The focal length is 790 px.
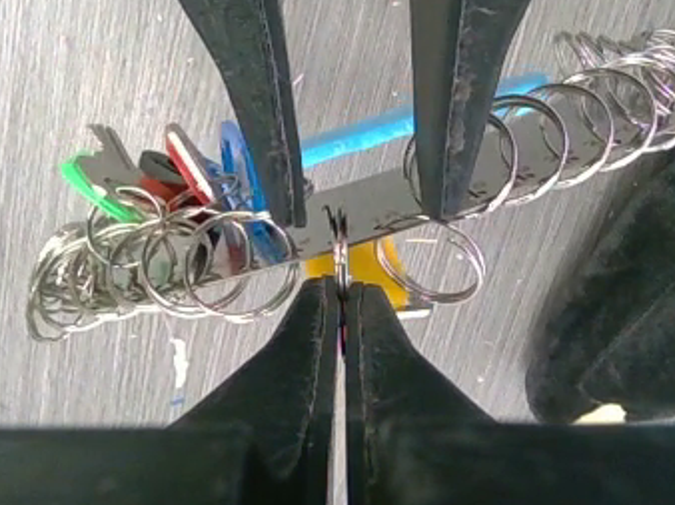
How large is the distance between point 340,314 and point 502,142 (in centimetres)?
5.7

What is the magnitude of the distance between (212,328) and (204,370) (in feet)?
0.09

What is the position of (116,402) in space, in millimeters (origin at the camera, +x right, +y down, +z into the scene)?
(-123, 83, 448)

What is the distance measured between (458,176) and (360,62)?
0.26m

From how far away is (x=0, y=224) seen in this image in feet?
1.28

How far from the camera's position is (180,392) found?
1.483 feet

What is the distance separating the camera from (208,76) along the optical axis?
374 millimetres

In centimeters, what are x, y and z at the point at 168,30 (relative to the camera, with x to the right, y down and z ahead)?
(-7.9, -10.4, 36.2)

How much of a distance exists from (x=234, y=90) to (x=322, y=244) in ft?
0.16

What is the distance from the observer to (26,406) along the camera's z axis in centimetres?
44.0

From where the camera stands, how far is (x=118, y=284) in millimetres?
161

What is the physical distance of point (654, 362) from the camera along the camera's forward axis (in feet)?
1.28

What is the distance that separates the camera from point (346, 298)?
0.444 feet

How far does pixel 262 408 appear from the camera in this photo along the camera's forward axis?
3.44 inches

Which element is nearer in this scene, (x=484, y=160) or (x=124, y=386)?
(x=484, y=160)

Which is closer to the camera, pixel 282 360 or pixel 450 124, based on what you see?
pixel 282 360

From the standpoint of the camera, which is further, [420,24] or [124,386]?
[124,386]

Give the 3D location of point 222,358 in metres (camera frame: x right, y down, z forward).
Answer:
(-0.064, 0.059, 0.446)

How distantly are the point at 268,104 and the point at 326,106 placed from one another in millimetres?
278

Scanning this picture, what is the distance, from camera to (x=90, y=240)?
0.16 m

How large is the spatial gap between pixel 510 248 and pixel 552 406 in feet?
0.30

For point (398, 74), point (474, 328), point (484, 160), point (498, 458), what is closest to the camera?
point (498, 458)

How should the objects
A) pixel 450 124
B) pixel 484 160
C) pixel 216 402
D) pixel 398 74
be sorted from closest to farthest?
pixel 216 402 → pixel 450 124 → pixel 484 160 → pixel 398 74
